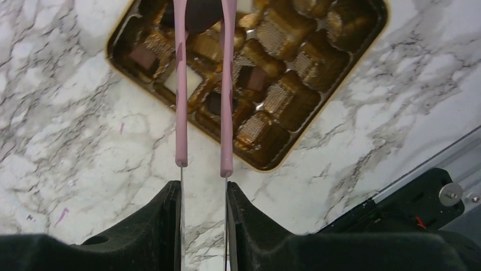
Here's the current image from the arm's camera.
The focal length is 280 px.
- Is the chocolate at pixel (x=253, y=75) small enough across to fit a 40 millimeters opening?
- Yes.
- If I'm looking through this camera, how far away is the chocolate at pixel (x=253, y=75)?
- 243 millimeters.
